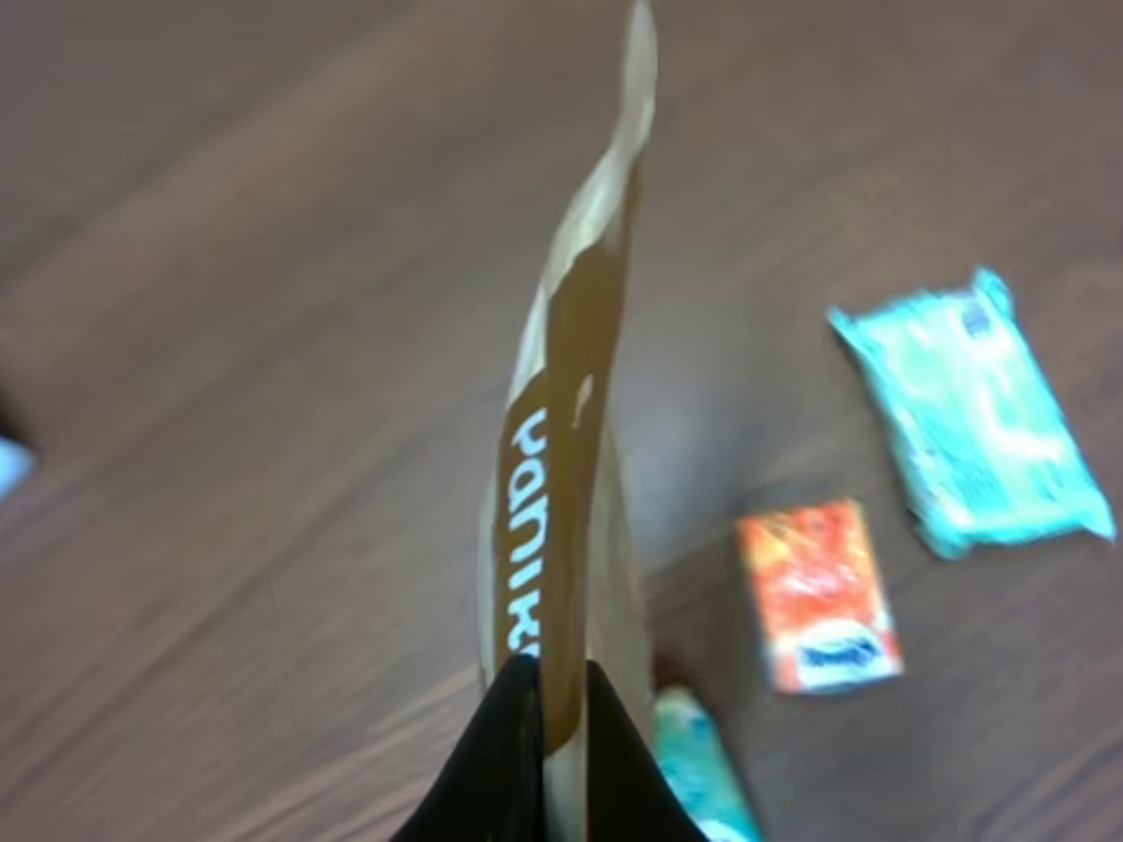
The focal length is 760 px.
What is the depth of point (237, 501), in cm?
41.4
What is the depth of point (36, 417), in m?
0.455
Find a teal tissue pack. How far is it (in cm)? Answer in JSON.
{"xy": [997, 478], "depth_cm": 31.6}
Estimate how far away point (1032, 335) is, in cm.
35.7
